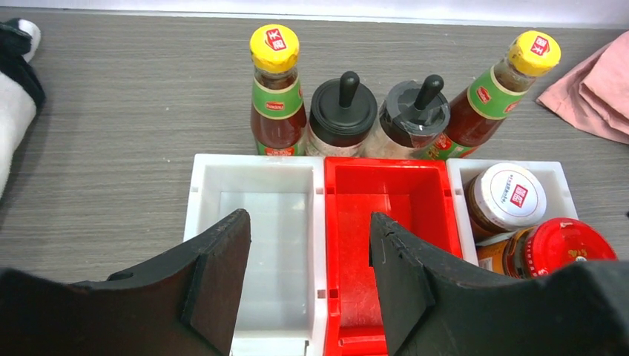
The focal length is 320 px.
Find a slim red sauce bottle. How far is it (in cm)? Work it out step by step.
Location: (481, 107)
Opposite edges: (472, 84), (506, 115)
Apparent size = √((506 - 472)² + (115 - 84)²) = 46 px
Actual size ≈ 3.9 cm
Depth = focal length · actual size / apparent size = 320 · 3.9 / 46 = 27.1 cm
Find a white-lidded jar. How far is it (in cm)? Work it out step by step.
Location: (505, 194)
Opposite edges: (468, 208), (541, 186)
Apparent size = √((541 - 468)² + (208 - 186)²) = 76 px
Actual size ≈ 6.7 cm
Depth = focal length · actual size / apparent size = 320 · 6.7 / 76 = 28.2 cm
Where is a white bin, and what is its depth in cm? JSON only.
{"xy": [271, 185], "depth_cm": 34.4}
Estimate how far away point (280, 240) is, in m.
0.348
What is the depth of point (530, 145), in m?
0.419
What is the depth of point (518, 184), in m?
0.286
